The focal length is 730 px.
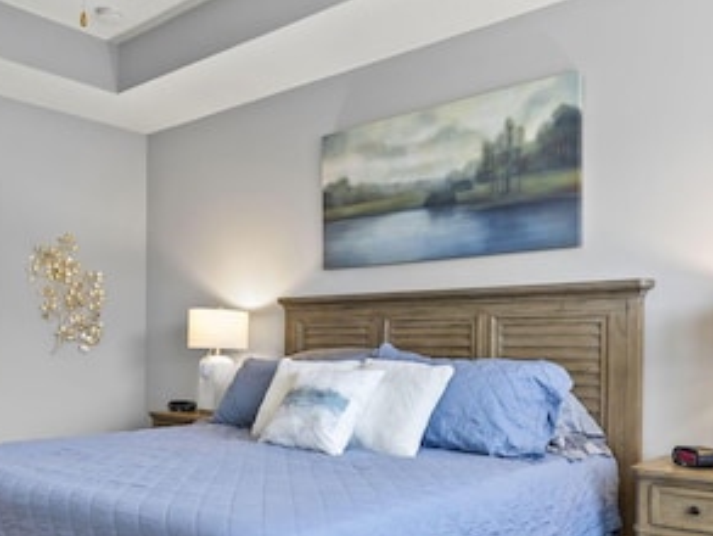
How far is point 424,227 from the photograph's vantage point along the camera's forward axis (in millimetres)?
3698

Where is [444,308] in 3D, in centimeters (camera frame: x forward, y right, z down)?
(348, 41, 20)

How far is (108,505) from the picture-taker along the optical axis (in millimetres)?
1727

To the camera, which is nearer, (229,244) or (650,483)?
(650,483)

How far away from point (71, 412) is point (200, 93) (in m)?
2.19

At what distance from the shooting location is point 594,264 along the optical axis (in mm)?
3144

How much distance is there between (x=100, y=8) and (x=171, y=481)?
2930 millimetres

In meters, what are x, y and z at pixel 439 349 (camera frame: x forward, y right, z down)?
(3.46, 0.39, 0.40)

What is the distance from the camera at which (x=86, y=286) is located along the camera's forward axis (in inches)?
193

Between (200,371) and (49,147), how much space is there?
1742 millimetres

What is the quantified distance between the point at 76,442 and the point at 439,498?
1.57 m

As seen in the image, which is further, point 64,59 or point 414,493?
point 64,59

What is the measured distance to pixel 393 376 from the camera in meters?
2.85

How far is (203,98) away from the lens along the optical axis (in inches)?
181

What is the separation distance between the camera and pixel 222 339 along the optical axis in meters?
4.25

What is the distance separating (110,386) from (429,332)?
2.55 metres

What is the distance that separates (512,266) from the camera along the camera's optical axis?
134 inches

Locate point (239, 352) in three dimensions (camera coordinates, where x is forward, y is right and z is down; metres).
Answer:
(4.57, -0.74, 0.54)

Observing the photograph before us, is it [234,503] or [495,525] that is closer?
[234,503]

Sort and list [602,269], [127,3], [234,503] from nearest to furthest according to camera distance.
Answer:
[234,503] → [602,269] → [127,3]

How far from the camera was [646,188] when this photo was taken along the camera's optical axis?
3037 mm

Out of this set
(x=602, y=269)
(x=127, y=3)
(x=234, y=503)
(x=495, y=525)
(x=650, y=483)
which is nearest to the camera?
(x=234, y=503)

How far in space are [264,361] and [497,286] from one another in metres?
1.19
